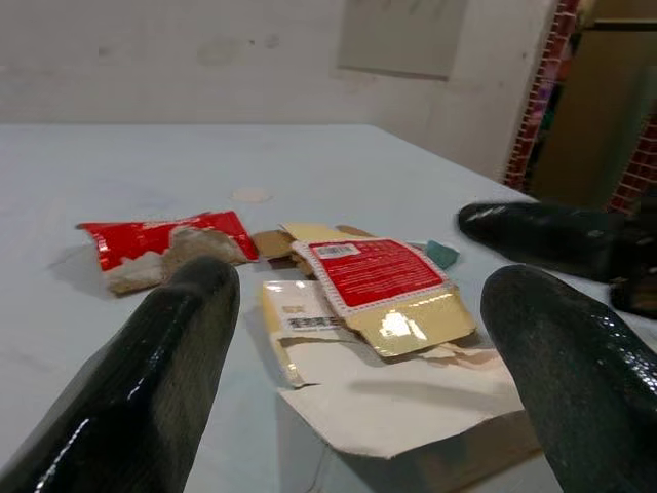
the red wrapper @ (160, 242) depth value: 29.6 centimetres
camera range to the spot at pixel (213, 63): 82.4 centimetres
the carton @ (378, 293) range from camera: 27.4 centimetres
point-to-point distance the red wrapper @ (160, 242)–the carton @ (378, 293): 15.7 centimetres
